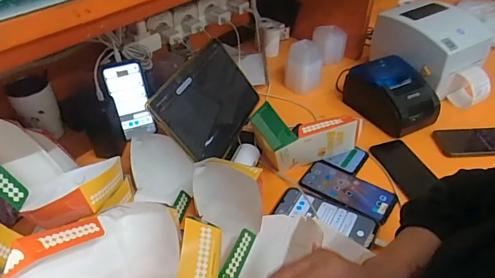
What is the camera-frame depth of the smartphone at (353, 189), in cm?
68.4
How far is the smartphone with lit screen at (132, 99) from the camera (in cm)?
77.1
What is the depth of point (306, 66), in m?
0.865
